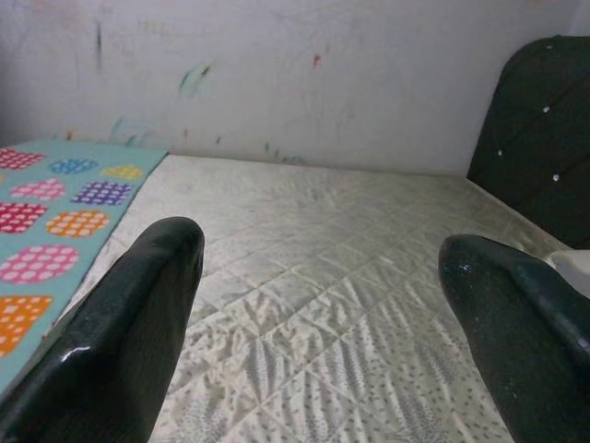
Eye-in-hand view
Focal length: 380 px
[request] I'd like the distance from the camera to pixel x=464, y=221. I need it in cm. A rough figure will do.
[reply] 114 centimeters
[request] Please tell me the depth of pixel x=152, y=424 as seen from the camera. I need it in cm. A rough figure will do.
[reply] 8 centimeters
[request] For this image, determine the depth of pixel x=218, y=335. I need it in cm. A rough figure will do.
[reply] 60 centimeters
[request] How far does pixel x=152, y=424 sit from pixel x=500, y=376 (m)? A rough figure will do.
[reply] 0.07 meters
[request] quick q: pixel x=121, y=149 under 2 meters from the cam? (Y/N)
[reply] Y
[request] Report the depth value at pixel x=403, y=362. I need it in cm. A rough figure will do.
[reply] 60 centimeters
